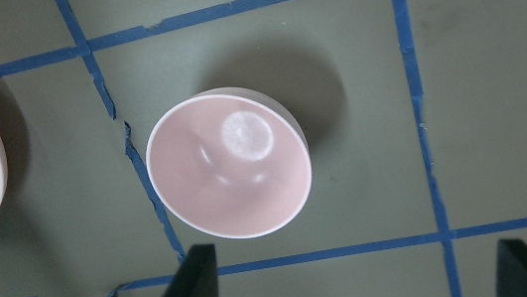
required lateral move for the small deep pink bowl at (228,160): Left
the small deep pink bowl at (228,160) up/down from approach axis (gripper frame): 3 cm down
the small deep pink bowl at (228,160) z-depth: 39 cm
